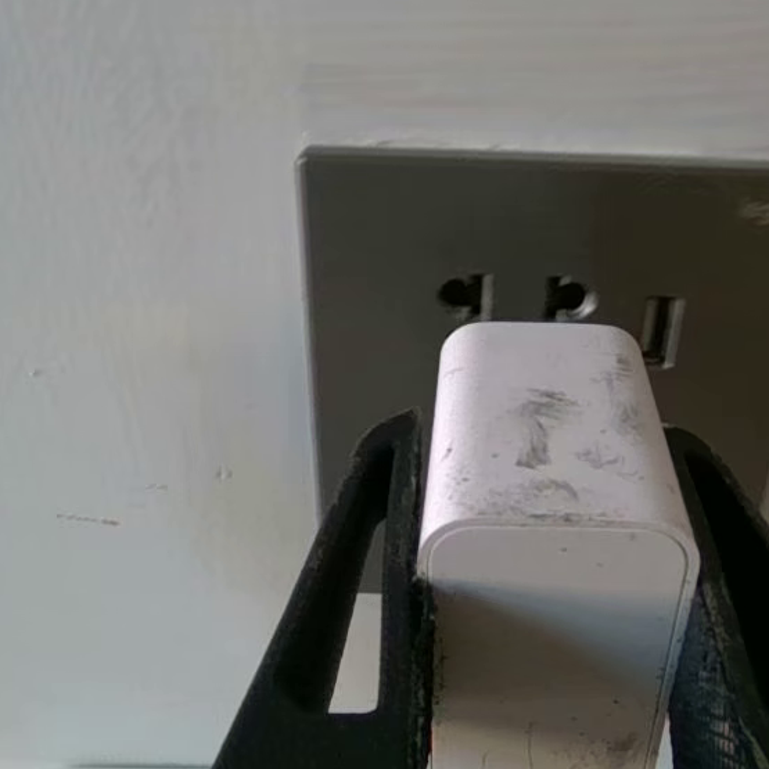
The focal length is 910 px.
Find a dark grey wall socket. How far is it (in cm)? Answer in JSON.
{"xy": [399, 252], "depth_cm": 15.0}
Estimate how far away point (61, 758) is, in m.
0.225
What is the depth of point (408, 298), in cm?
15.4
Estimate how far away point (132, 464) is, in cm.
18.0
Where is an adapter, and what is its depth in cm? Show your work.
Pixel: (556, 571)
Endpoints: (426, 584), (696, 584)
Apparent span = 696 - 426 = 270 px
True span ≈ 2.8 cm
Distance = focal length × true span / apparent span = 910 × 2.8 / 270 = 9.4 cm
